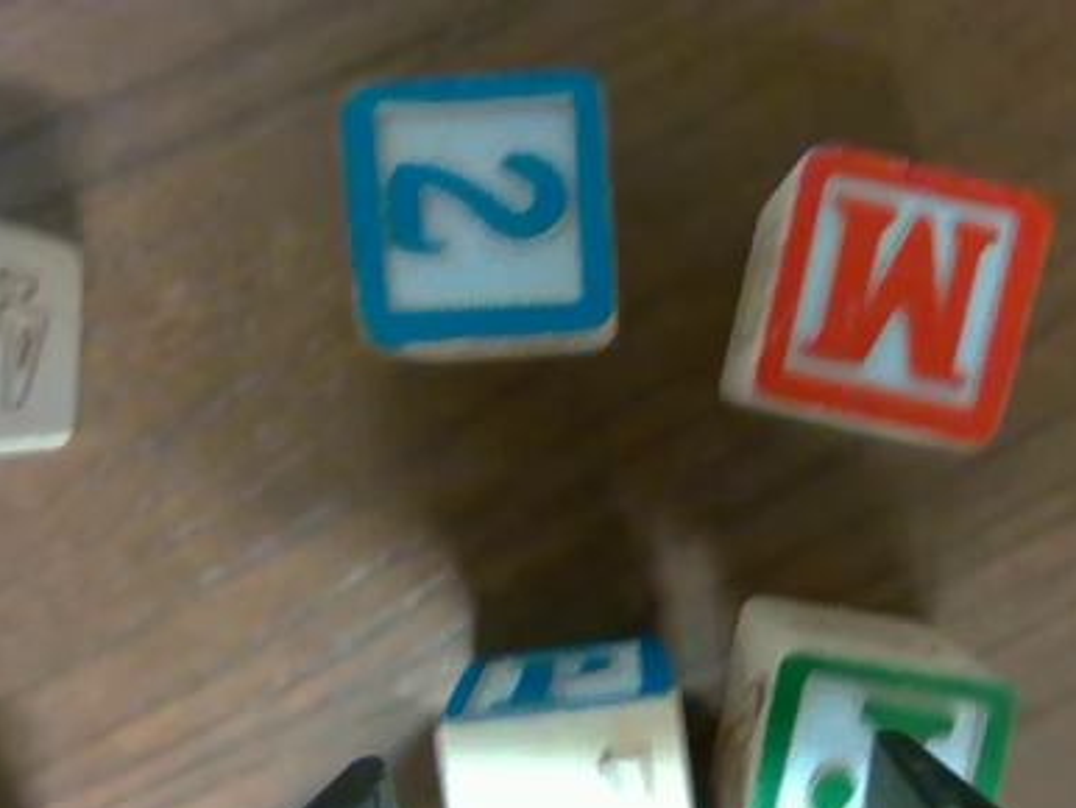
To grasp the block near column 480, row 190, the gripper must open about 0.030 m.
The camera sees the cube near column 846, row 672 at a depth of 0.109 m.
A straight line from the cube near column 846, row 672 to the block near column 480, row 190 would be 0.071 m long.
